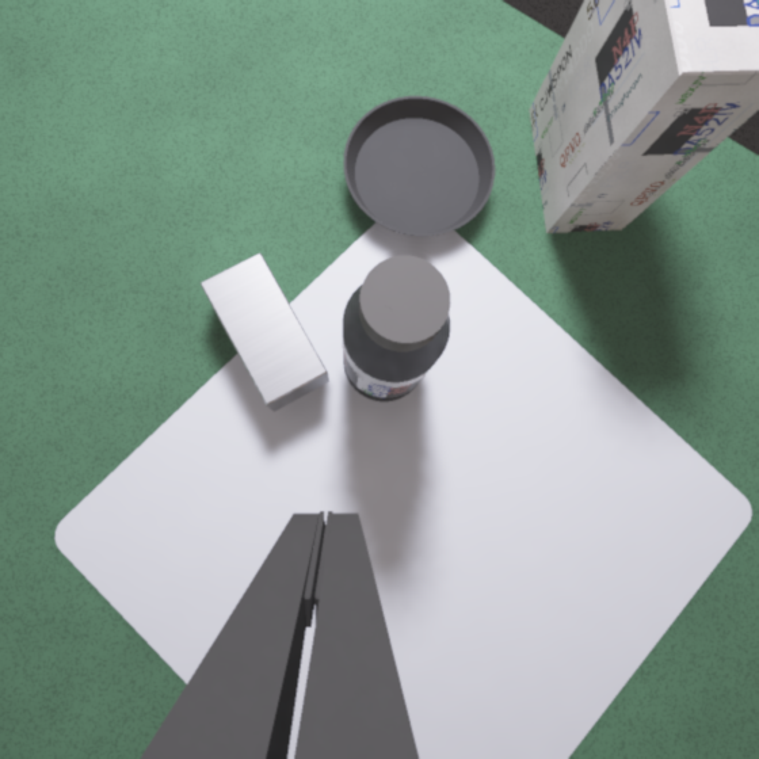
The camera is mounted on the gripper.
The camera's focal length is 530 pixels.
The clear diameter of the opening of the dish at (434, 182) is 78 mm.
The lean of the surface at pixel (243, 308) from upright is 90°.
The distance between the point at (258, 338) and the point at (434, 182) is 131 mm.
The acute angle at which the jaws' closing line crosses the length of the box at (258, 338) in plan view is 60°.
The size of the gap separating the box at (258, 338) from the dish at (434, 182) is 57 mm.
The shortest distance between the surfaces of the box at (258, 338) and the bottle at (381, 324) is 9 mm.
